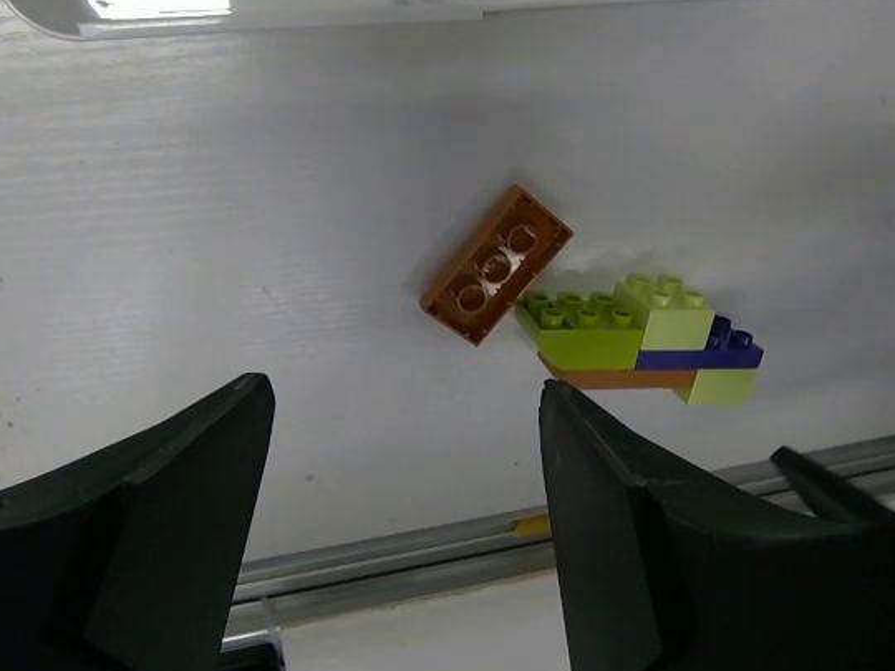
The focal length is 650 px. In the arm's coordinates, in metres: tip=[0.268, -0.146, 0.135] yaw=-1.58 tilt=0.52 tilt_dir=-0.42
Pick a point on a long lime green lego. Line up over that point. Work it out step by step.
Long lime green lego: pixel (580, 332)
Spot straight below the gripper: (340, 238)
Gap right in the picture ≈ 0.094 m
Gap up in the picture ≈ -0.037 m
Picture right, in the arm's axes = (cos(yaw), sin(yaw)) = (cos(-1.58), sin(-1.58)) = (-0.009, -1.000)
Picture up, in the arm's axes = (-sin(yaw), cos(yaw)) = (1.000, -0.009)
Move = gap right × picture right + gap up × picture up = 0.094 × (-0.009, -1.000) + (-0.037) × (1.000, -0.009) = (-0.038, -0.094) m
New position = tip + move = (0.268, -0.146) + (-0.038, -0.094) = (0.230, -0.240) m
Distance to move = √((-0.038)² + (-0.094)²) = 0.101 m
Lined up already (within 0.02 m)? 0.101 ≥ 0.02, so no
